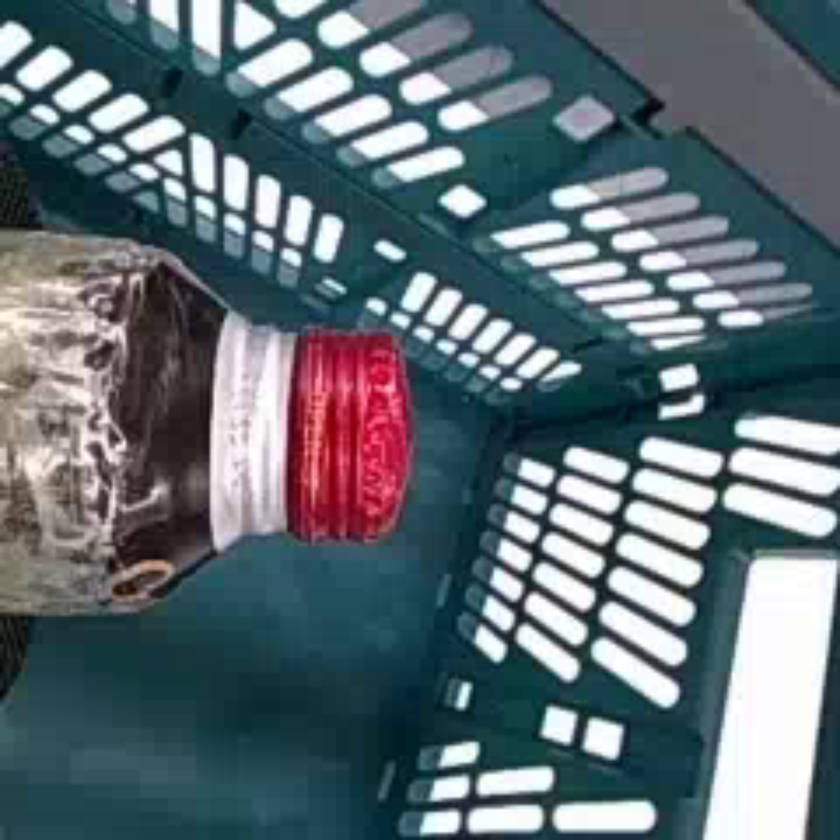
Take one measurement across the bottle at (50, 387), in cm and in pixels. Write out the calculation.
Actual span: about 6.8 cm
Edge pixels: (50, 232), (50, 614)
Span in the image = 614 - 232 = 382 px
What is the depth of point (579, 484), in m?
0.333
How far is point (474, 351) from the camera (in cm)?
33.8
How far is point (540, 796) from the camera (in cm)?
28.7
